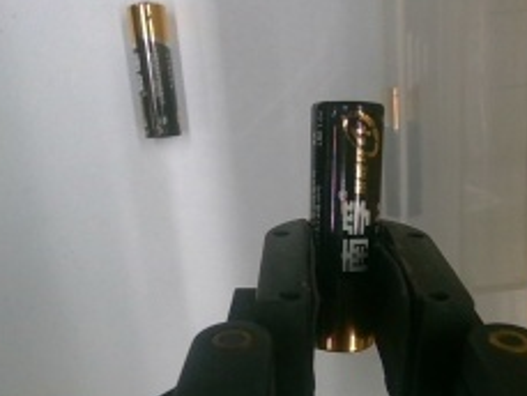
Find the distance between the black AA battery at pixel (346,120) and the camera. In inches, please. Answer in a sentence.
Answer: The black AA battery at pixel (346,120) sits 3.6 inches from the camera.
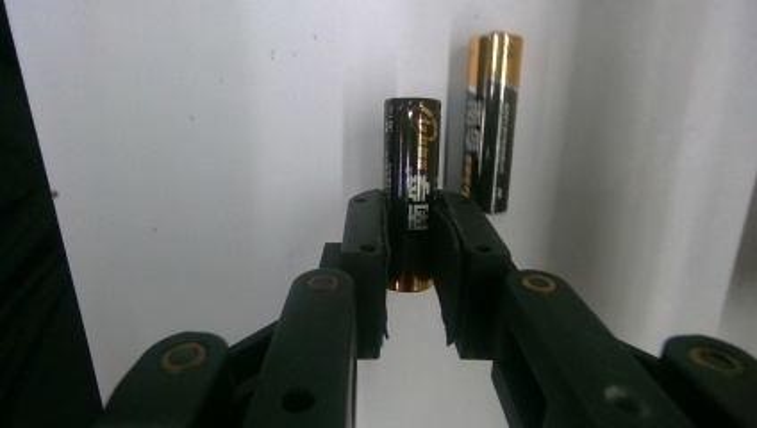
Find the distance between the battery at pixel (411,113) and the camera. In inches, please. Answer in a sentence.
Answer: The battery at pixel (411,113) sits 3.3 inches from the camera.
